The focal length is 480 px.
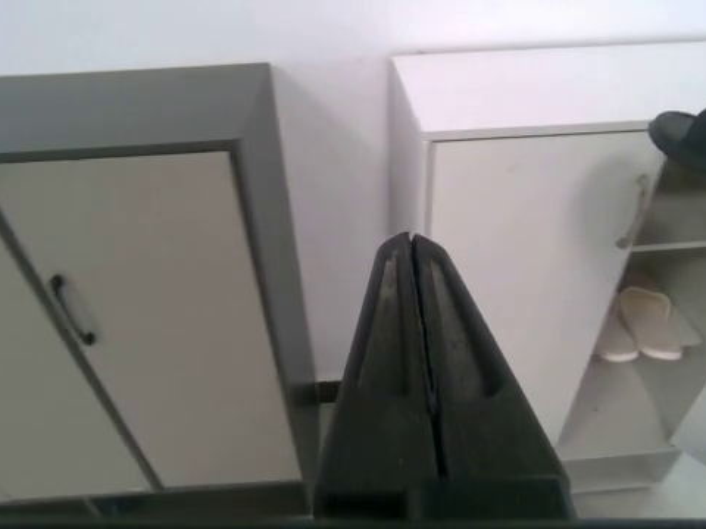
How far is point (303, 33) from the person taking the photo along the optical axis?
2.499 ft

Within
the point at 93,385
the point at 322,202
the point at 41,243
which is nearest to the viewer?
the point at 41,243

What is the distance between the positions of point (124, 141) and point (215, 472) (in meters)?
0.678

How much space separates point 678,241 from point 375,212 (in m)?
0.531

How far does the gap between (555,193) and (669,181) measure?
17.98 inches

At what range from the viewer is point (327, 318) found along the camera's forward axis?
3.781 feet

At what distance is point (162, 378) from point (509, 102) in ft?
2.158

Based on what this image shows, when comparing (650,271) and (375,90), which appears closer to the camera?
(375,90)

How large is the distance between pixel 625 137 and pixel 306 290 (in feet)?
2.360

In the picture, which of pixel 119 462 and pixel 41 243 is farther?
pixel 119 462

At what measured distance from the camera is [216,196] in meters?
0.580

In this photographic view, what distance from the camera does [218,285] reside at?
0.665 metres

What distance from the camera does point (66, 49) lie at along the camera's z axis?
2.518 ft

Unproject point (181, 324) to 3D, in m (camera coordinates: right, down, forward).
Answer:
(-0.247, 0.086, 0.705)

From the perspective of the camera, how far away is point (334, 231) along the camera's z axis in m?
0.997

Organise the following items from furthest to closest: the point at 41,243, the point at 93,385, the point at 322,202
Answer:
the point at 322,202 → the point at 93,385 → the point at 41,243

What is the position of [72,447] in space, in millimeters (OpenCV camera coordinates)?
(-503, 330, 877)

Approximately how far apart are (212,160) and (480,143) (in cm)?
30.5

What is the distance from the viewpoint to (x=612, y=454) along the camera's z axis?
97.4 centimetres

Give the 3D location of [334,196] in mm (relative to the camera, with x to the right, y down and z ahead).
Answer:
(-34, -134, 945)

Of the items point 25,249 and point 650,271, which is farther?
point 650,271

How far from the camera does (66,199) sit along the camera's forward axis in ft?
1.887

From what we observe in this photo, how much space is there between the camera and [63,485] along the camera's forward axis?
0.954 meters
